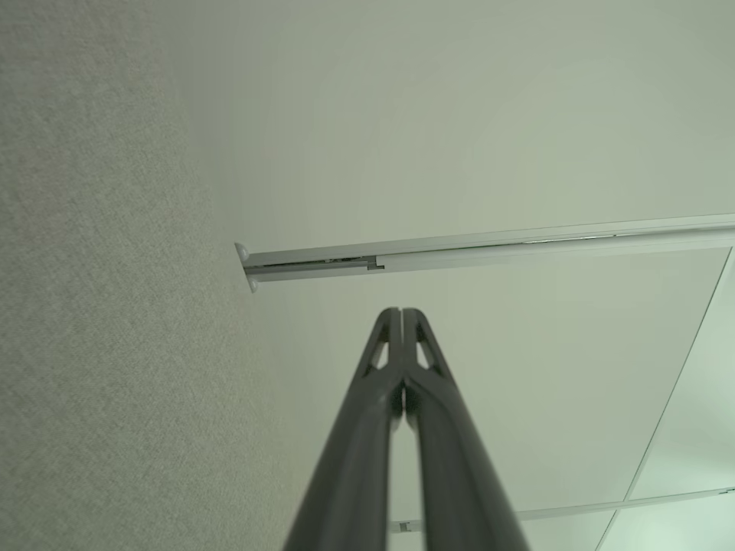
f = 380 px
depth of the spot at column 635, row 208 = 0.685 metres
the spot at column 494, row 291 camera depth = 0.785 metres
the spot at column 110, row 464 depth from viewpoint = 0.197 metres
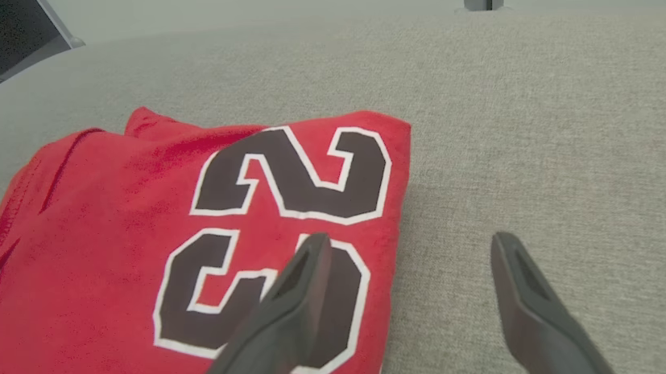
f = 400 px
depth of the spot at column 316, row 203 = 0.141 metres
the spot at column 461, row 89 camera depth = 0.241 metres
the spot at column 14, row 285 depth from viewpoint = 0.183 metres
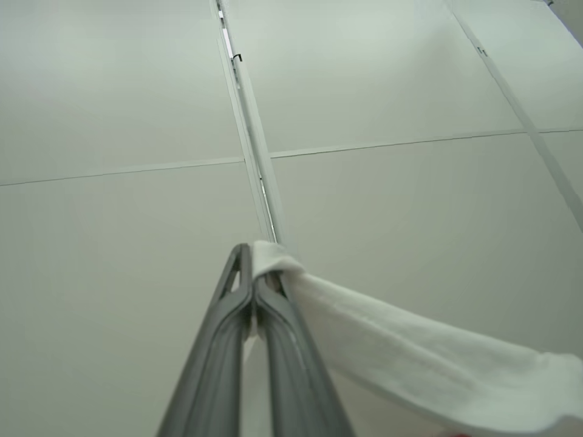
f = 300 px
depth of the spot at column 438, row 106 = 1.071 metres
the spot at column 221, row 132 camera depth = 0.834 metres
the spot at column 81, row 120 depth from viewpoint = 0.745 metres
